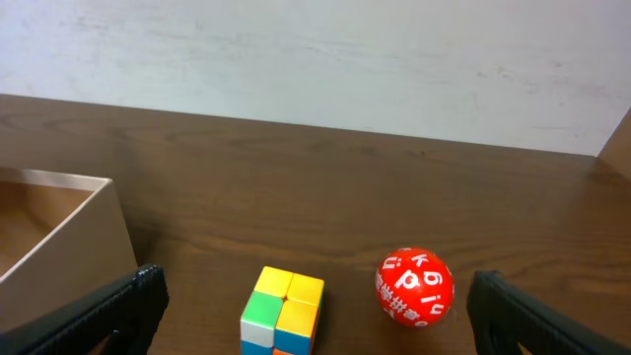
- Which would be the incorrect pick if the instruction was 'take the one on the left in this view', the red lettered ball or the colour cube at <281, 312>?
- The red lettered ball
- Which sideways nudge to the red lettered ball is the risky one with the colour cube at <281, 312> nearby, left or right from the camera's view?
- Left
